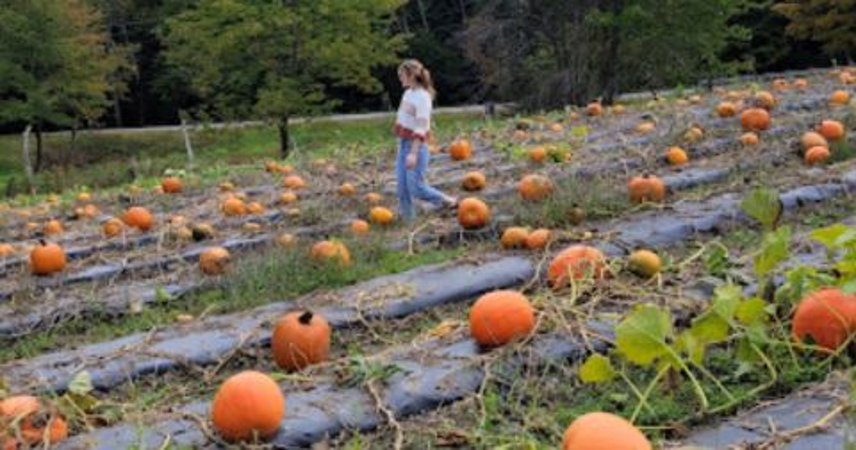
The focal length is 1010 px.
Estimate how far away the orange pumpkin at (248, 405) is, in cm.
322.5
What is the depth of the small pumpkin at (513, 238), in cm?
580.5
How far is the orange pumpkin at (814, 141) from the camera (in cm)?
761.7
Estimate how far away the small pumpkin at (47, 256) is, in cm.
686.3
